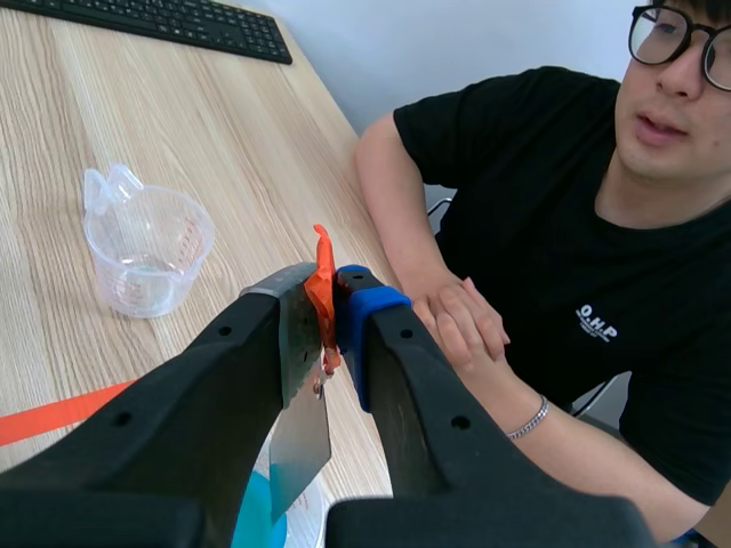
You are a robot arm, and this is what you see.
> Measured from the camera, is the spot near (305, 521) farther than the spot near (143, 244)? Return a boolean.
False
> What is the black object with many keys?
It is a computer keyboard.
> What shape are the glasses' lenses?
The lenses are round.
> Along the viewing direction, how far away is pixel (154, 33)? Report lengths in mm. Answer in a sentence.
In camera coordinates, pixel (154, 33) has a depth of 627 mm.
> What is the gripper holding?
It is holding a thin orange piece attached to a flat, shiny blade-like part.
> Please report the distance between the lens and the spot near (254, 515). Report lengths in mm. Answer in a sentence.
The depth of the spot near (254, 515) is 321 mm.
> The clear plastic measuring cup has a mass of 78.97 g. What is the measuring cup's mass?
The measuring cup's mass is 78.97 g.
